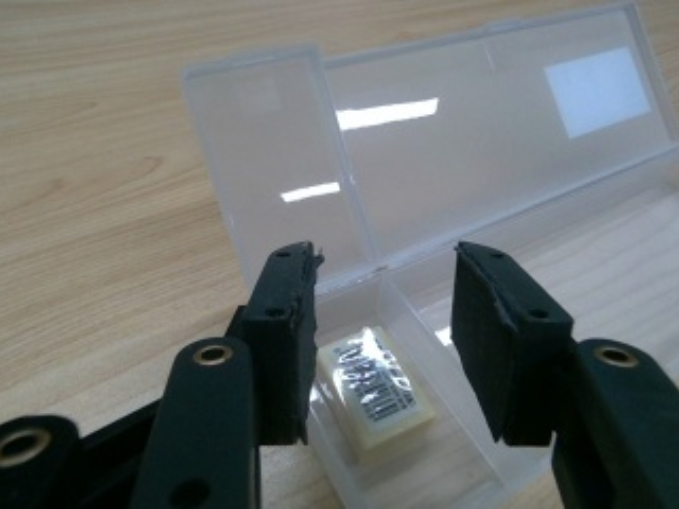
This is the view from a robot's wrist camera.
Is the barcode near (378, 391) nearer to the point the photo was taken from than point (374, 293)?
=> yes
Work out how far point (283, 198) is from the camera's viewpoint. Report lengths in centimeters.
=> 13.7 centimeters
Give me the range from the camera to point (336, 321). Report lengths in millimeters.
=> 150 millimeters
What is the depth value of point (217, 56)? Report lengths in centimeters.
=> 28.5 centimeters
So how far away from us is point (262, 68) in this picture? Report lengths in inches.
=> 5.1 inches
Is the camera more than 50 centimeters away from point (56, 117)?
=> no
